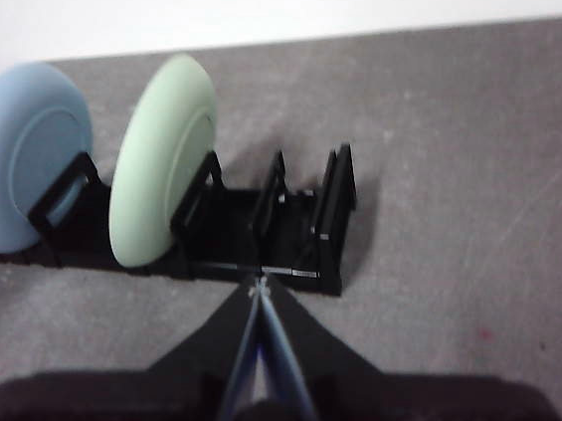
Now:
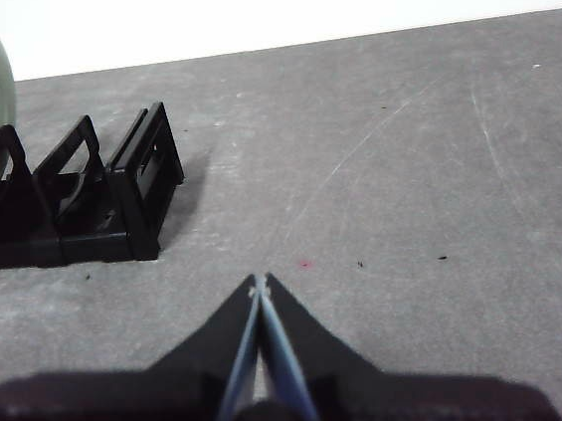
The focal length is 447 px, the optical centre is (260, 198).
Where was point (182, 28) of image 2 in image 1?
[346, 4]
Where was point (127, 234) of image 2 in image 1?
[318, 273]
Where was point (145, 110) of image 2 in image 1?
[335, 155]
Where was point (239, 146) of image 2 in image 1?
[411, 170]
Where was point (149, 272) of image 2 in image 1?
[335, 310]
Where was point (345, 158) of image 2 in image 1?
[529, 206]
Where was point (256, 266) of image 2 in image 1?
[435, 325]
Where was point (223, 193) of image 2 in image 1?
[397, 230]
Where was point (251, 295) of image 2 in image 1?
on the gripper
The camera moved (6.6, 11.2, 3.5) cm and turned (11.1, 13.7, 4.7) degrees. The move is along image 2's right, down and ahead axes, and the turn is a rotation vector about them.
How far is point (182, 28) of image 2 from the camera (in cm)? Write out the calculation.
In image 1: (346, 4)
Lens distortion: small
With the camera's turn undone = (346, 4) rotated by (-11.1, -13.7, -4.7) degrees = (224, 100)
Shift in y = 100 - 28 = 72 px
Pixels from centre = 100 - 198 = -98 px
Depth = (focal length · move down - pixels from centre · move ahead) / shift = (447 · 11.2 - (-98) · 3.5) / 72 = (5006.4 - (-343)) / 72 = 5349.4 / 72 = 74.3 cm
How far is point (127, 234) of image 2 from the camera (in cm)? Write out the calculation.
In image 1: (318, 273)
Lens distortion: small
With the camera's turn undone = (318, 273) rotated by (-11.1, -13.7, -4.7) degrees = (221, 365)
Shift in y = 365 - 234 = 131 px
Pixels from centre = 365 - 198 = 167 px
Depth = (focal length · move down - pixels from centre · move ahead) / shift = (447 · 11.2 - 167 · 3.5) / 131 = (5006.4 - 584.5) / 131 = 4421.9 / 131 = 33.8 cm
